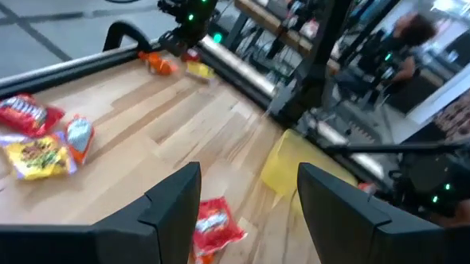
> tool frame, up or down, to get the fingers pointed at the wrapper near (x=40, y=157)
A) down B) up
A
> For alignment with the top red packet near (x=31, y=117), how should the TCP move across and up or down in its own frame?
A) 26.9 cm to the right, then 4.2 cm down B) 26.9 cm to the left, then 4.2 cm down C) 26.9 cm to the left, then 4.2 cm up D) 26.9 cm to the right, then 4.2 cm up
B
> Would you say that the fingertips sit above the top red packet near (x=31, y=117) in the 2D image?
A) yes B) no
B
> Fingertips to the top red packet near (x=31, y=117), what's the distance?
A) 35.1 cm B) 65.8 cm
A
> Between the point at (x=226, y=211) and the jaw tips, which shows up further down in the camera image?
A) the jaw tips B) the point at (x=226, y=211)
B
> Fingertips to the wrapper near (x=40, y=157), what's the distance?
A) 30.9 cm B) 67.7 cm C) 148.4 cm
A
